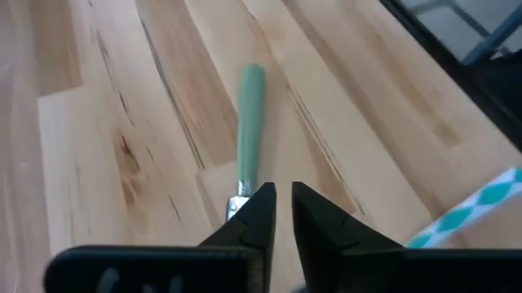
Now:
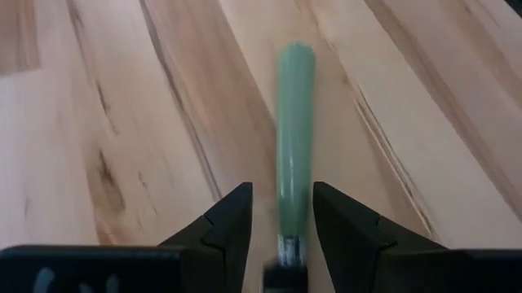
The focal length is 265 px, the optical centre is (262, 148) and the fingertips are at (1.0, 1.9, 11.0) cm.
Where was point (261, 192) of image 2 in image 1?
[228, 158]
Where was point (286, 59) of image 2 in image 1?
[246, 77]
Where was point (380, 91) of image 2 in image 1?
[312, 94]
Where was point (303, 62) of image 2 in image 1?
[256, 78]
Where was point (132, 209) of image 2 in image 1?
[144, 170]
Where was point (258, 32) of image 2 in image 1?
[228, 56]
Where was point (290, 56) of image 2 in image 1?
[248, 74]
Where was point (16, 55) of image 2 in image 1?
[67, 78]
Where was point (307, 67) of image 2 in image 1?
[260, 81]
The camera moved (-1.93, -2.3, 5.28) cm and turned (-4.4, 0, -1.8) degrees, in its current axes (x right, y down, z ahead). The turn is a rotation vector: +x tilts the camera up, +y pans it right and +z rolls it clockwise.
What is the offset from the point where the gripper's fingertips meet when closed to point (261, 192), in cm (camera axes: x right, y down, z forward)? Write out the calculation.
Same point in image 1: (228, 158)
Lens distortion: small
Corrected for the turn = (228, 158) rotated by (4.4, 0, 1.8) degrees = (228, 137)
Parallax in y = 137 - 192 = -55 px
Pixels from centre = 137 - 148 = -11 px
Depth = (focal length * move down - pixels from centre * move ahead) / parallax = (265 * (-2.3) - (-11) * 5.28) / (-55) = (-609.5 - (-58.08)) / (-55) = -551.42 / (-55) = 10.0 cm
Right of the camera = (x - centre x) * depth / focal length = (261 - 262) * 10.0 / 265 = 0.0 cm
Down from the camera = (y - centre y) * depth / focal length = (192 - 148) * 10.0 / 265 = 1.7 cm
Offset = (right, down, depth) - fingertips = (0.0, 1.7, 10.0) - (1.0, 1.9, 11.0) = (-1.0, -0.2, -1.0) cm
Between the fingers? yes
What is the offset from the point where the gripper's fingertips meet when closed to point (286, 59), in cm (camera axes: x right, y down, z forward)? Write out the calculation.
Same point in image 1: (246, 77)
Lens distortion: small
Corrected for the turn = (246, 77) rotated by (4.4, 0, 1.8) degrees = (248, 54)
Parallax in x = 248 - 286 = -38 px
Pixels from centre = 248 - 262 = -14 px
Depth = (focal length * move right - pixels from centre * move ahead) / parallax = (265 * (-1.93) - (-14) * 5.28) / (-38) = (-511.45 - (-73.92)) / (-38) = -437.53 / (-38) = 11.5 cm
Right of the camera = (x - centre x) * depth / focal length = (286 - 262) * 11.5 / 265 = 1.0 cm
Down from the camera = (y - centre y) * depth / focal length = (59 - 148) * 11.5 / 265 = -3.9 cm
Offset = (right, down, depth) - fingertips = (1.0, -3.9, 11.5) - (1.0, 1.9, 11.0) = (0.0, -5.8, 0.5) cm
Between the fingers? no
